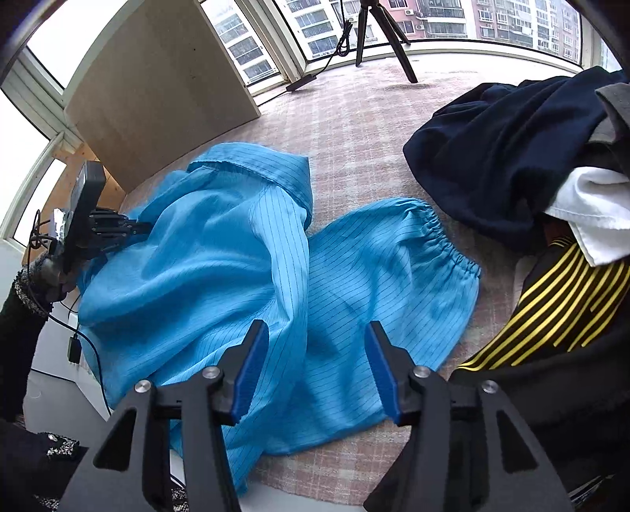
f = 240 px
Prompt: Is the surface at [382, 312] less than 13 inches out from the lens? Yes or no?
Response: yes

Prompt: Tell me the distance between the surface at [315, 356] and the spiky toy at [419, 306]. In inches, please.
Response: no spiky toy in view

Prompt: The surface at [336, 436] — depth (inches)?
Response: ~6.4 inches

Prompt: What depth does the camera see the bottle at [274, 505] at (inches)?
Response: no bottle in view

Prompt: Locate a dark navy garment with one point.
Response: [503, 157]

